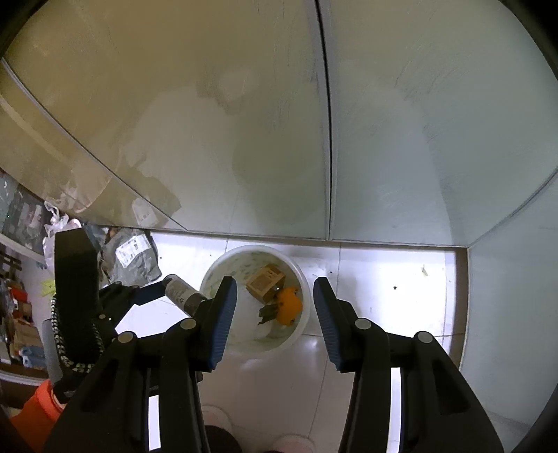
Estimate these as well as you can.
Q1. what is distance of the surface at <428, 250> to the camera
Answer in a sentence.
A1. The camera sees the surface at <428, 250> at a depth of 43.0 cm.

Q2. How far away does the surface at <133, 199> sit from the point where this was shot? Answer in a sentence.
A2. The estimated depth of the surface at <133, 199> from the camera is 36.0 cm.

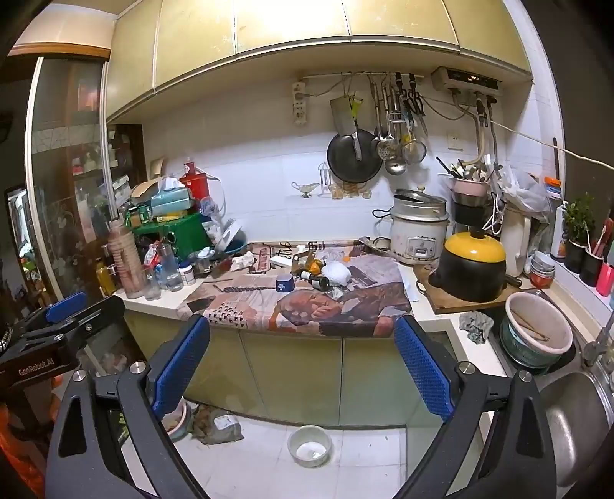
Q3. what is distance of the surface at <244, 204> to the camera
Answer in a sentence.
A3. The camera sees the surface at <244, 204> at a depth of 110.7 cm.

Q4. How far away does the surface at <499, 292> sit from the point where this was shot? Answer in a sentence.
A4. The estimated depth of the surface at <499, 292> from the camera is 51.9 cm.

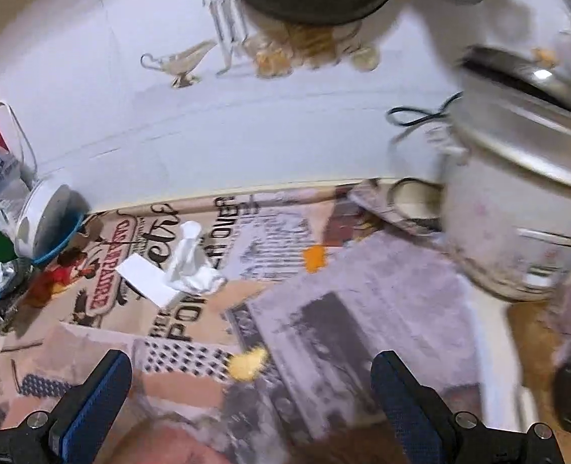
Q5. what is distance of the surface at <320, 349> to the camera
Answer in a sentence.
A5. The camera sees the surface at <320, 349> at a depth of 32.7 cm.

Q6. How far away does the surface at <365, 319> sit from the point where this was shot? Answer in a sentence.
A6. The estimated depth of the surface at <365, 319> from the camera is 35.1 cm.

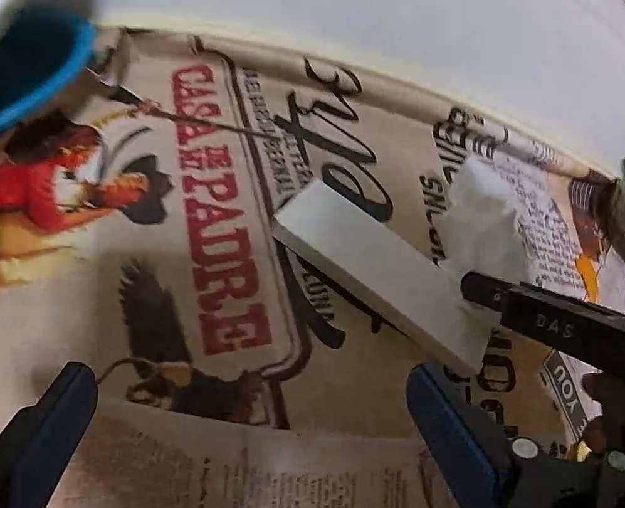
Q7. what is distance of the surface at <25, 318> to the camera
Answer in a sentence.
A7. The camera sees the surface at <25, 318> at a depth of 15.5 cm.

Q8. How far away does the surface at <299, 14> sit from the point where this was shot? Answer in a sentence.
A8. The estimated depth of the surface at <299, 14> from the camera is 26.0 cm.

